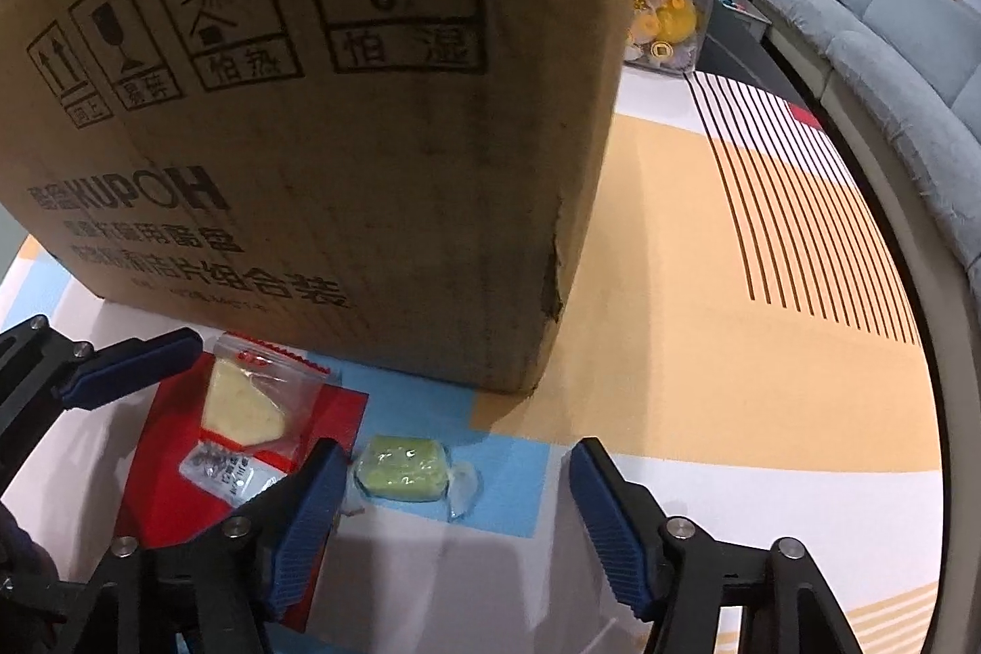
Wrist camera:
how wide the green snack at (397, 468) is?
0.019 meters
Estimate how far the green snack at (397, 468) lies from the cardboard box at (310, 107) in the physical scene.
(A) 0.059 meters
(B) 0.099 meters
(B)
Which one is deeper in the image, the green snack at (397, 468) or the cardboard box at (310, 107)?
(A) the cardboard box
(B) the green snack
(B)
